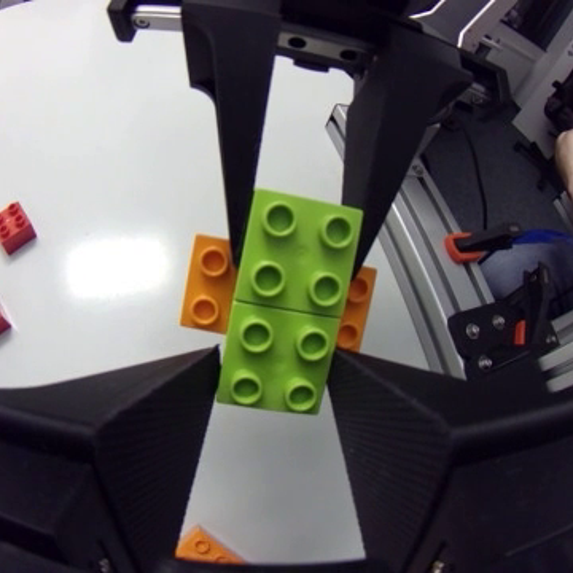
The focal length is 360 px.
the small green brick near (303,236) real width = 3.0 centimetres
